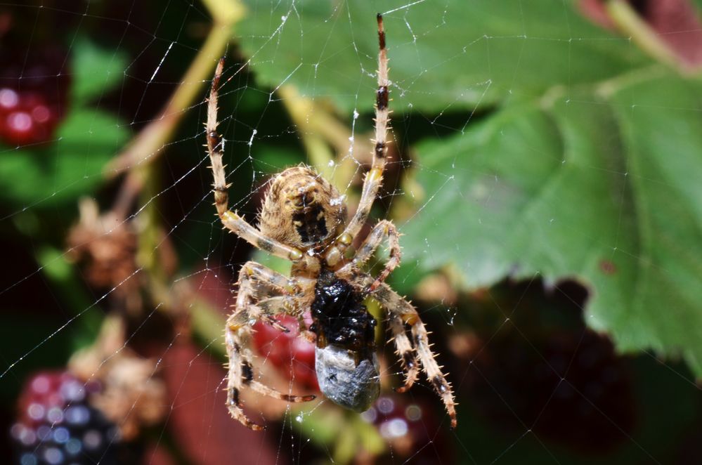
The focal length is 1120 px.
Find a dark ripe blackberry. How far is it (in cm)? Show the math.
Pixel: (556, 388)
Opposite edges: (473, 364), (635, 411)
Apparent span = √((635 − 473)² + (411 − 364)²) = 169 px
Physical span ≈ 1.7 cm
Depth = focal length × physical span ÷ apparent span = 1120 × 1.7 ÷ 169 = 11.3 cm
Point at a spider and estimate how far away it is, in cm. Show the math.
Pixel: (321, 278)
Opposite edges: (223, 59), (355, 410)
Apparent span = √((355 − 223)² + (410 − 59)²) = 375 px
Physical span ≈ 3.4 cm
Depth = focal length × physical span ÷ apparent span = 1120 × 3.4 ÷ 375 = 10.2 cm
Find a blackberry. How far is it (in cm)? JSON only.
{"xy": [287, 350], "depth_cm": 11.2}
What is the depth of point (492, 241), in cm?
10.5
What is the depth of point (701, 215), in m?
0.109
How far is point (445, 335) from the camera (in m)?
0.114
